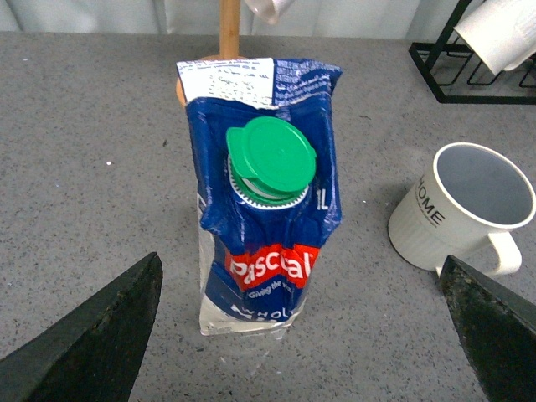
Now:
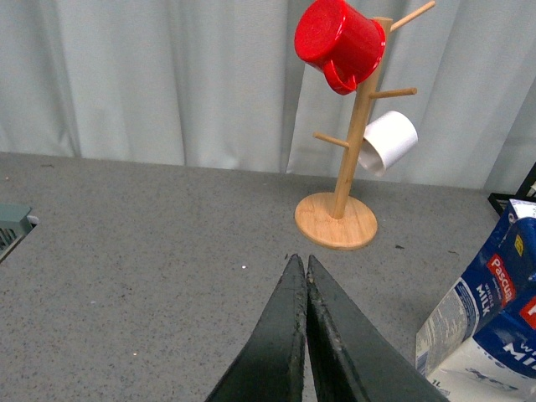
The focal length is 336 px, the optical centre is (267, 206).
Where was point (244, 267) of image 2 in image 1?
[109, 163]
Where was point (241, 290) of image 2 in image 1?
[105, 192]
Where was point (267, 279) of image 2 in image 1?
[140, 174]
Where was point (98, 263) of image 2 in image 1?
out of view
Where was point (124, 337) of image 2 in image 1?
out of view
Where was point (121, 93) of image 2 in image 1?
out of view
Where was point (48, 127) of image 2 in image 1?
out of view
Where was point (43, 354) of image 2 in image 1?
out of view
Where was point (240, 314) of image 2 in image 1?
[104, 223]
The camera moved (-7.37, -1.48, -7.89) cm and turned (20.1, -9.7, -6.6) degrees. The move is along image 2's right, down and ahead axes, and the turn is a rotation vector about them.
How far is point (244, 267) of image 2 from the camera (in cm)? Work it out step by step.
Match in image 1: (109, 163)
Lens distortion: small
With the camera's turn undone = (109, 163) rotated by (-20.1, 9.7, 6.6) degrees = (172, 267)
Disparity in x = 172 - 244 = -72 px
Pixels from centre = 172 - 267 = -95 px
Depth = (focal length · move right - pixels from centre · move ahead) / disparity = (336 · (-7.37) - (-95) · (-7.89)) / (-72) = (-2476.32 - 749.55) / (-72) = -3225.87 / (-72) = 44.8 cm
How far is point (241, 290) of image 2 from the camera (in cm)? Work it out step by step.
Match in image 1: (105, 192)
Lens distortion: small
With the camera's turn undone = (105, 192) rotated by (-20.1, 9.7, 6.6) degrees = (162, 295)
Disparity in x = 162 - 241 = -79 px
Pixels from centre = 162 - 267 = -105 px
Depth = (focal length · move right - pixels from centre · move ahead) / disparity = (336 · (-7.37) - (-105) · (-7.89)) / (-79) = (-2476.32 - 828.45) / (-79) = -3304.77 / (-79) = 41.8 cm
